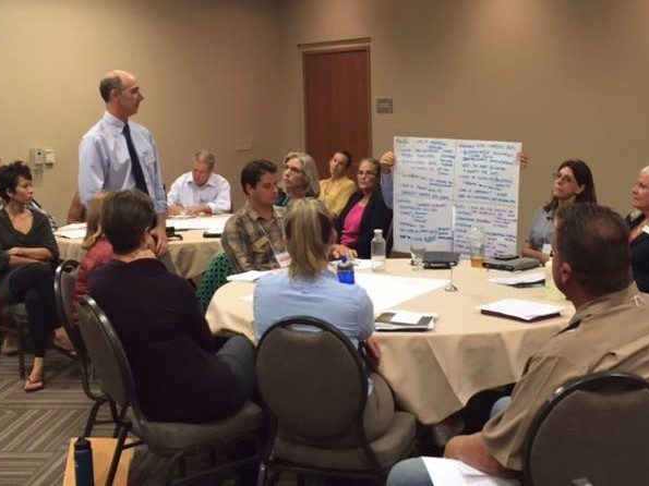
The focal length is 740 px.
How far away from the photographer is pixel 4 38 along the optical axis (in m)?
6.39

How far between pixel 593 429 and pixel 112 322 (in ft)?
5.01

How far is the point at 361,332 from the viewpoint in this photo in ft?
7.81

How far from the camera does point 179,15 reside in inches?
300

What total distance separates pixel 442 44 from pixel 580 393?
6118 millimetres

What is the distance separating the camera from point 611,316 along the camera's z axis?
1689 mm

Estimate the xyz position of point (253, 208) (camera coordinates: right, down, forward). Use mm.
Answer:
(-380, -184, 3954)

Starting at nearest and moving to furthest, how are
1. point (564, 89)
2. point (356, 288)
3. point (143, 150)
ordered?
point (356, 288), point (143, 150), point (564, 89)

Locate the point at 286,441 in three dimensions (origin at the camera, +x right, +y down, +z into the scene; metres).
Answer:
(-0.12, 0.64, 2.36)

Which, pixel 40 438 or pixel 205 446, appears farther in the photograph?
pixel 40 438

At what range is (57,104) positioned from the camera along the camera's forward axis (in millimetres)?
6756

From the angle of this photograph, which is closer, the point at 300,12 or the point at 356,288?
the point at 356,288

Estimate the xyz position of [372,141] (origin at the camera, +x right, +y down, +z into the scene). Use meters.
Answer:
(0.52, -1.10, 7.98)

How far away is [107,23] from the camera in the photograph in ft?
23.1

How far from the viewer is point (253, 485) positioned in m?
2.99

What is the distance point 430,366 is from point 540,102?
15.6 feet

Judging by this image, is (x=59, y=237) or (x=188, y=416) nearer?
(x=188, y=416)

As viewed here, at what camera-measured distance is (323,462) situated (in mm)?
2301

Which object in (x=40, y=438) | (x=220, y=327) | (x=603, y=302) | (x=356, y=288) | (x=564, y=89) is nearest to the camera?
(x=603, y=302)

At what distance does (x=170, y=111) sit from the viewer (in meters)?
7.63

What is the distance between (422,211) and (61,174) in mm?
3982

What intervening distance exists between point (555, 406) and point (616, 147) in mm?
5273

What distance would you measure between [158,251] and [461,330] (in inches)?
80.4
